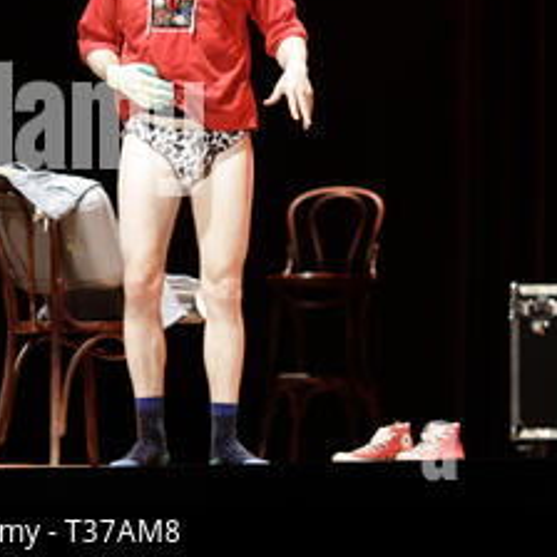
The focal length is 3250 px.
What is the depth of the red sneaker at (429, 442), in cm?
851.6
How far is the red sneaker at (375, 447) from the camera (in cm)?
853.9
